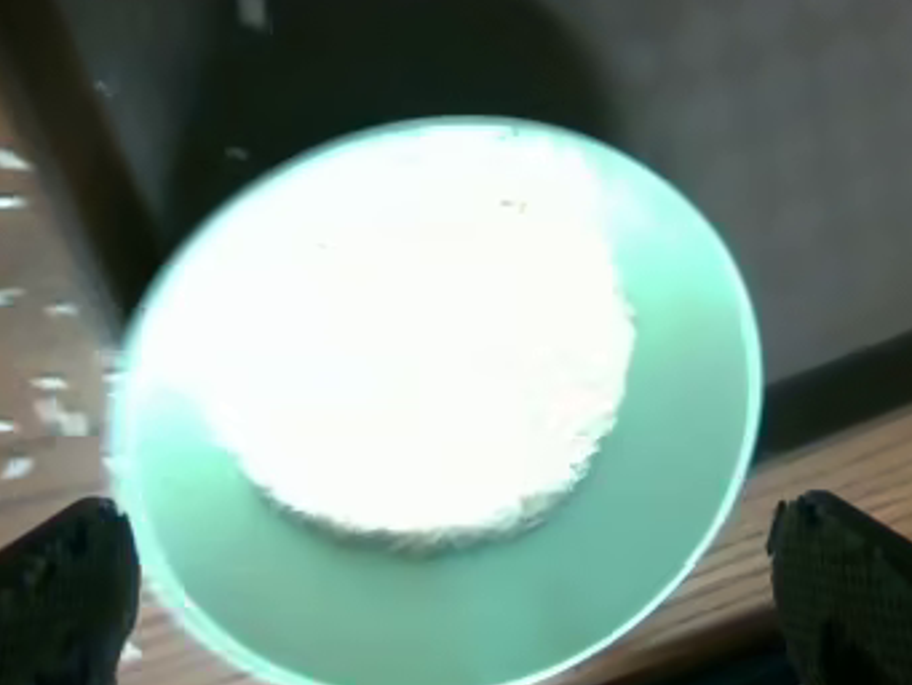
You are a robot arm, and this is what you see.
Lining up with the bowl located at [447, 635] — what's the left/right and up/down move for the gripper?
1 mm right / 86 mm down
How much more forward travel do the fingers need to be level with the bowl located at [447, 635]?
approx. 58 mm
